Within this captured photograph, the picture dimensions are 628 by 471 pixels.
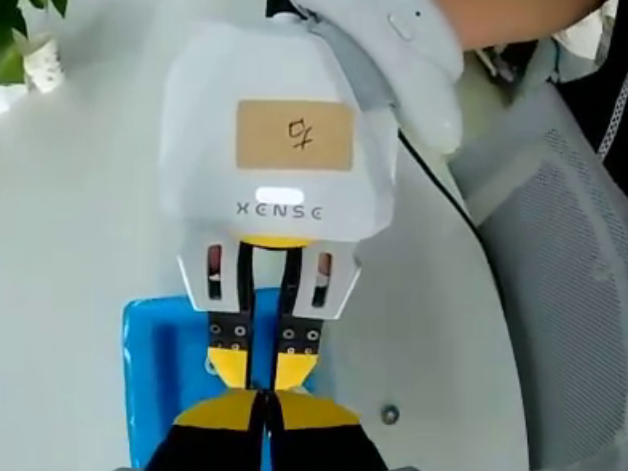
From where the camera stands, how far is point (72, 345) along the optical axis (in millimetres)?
220

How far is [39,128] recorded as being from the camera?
1.058 feet

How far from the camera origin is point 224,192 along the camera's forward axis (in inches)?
2.82

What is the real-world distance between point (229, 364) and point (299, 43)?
152mm

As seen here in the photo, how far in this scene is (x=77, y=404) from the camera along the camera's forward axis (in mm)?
199

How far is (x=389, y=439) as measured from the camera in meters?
0.230

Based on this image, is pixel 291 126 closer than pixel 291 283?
Yes

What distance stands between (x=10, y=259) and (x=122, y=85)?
0.274 metres

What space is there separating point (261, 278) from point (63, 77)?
445mm

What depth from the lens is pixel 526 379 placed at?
11.17 inches

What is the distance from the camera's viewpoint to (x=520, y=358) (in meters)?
0.297

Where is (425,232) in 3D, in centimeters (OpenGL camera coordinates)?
(11.2, 0.3, -32.5)

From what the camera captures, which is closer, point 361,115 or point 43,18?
point 361,115

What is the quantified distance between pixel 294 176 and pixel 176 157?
0.029 meters

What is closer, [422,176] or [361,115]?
[361,115]

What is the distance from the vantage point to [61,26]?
46.1 cm

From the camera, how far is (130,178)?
0.305 m

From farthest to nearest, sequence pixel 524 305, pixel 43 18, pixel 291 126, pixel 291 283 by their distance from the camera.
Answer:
pixel 43 18
pixel 524 305
pixel 291 283
pixel 291 126

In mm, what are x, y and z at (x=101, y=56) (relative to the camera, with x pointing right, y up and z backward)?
(-328, 293, -405)

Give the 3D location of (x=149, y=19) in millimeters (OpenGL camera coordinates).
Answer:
(-283, 400, -469)

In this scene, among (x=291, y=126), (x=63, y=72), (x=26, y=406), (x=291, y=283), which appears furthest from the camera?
(x=63, y=72)

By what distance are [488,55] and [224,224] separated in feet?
8.184

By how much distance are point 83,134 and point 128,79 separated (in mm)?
113
